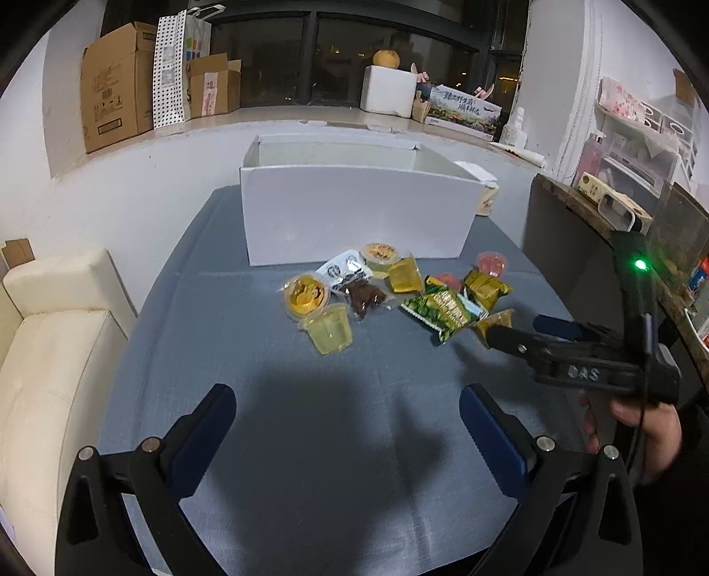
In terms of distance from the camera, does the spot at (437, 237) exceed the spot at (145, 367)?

Yes.

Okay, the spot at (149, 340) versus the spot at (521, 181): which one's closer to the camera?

The spot at (149, 340).

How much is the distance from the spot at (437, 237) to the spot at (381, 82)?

72.5 centimeters.

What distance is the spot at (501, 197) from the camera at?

64.0 centimeters.

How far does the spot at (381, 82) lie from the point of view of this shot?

66.4 centimeters.

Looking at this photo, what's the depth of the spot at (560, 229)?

75.3 centimeters.

